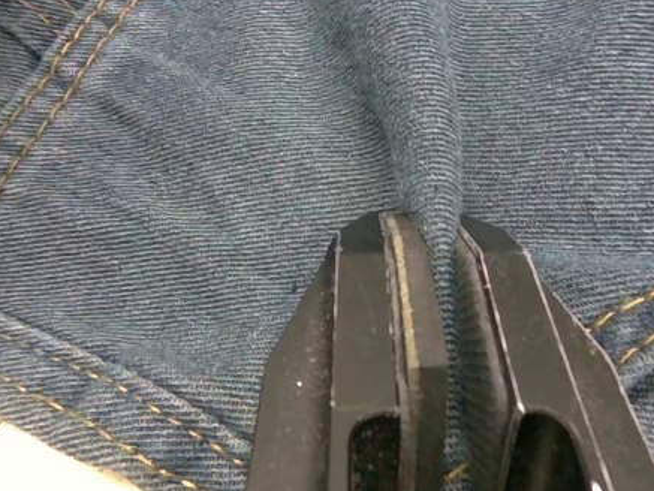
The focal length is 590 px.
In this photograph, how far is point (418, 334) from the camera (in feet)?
0.21

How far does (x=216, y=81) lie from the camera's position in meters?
0.11

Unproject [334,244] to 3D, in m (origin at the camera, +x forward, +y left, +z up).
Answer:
(0.078, -0.001, 0.000)

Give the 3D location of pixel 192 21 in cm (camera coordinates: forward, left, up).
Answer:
(12.0, 2.7, 4.5)

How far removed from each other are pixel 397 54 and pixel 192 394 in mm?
63

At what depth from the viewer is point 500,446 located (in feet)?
0.20

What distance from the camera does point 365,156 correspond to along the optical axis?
0.10m

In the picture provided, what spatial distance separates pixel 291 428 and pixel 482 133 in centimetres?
6.5

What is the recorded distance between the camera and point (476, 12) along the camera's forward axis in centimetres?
11.0

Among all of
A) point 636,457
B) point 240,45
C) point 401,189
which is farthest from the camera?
point 240,45

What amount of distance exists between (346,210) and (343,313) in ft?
0.12

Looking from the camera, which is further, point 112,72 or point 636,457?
point 112,72

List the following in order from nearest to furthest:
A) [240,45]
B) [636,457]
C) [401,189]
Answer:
1. [636,457]
2. [401,189]
3. [240,45]

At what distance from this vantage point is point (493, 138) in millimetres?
102

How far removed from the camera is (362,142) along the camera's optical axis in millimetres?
103

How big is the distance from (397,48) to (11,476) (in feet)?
0.30

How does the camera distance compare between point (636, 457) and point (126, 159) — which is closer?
point (636, 457)

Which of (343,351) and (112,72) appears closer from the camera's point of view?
(343,351)

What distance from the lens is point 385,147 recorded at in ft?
0.33

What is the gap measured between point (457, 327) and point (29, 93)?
0.09m

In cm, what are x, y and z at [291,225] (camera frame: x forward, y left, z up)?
(10.1, 0.6, 0.3)

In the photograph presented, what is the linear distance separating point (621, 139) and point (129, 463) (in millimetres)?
93

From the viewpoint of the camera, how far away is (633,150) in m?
0.10
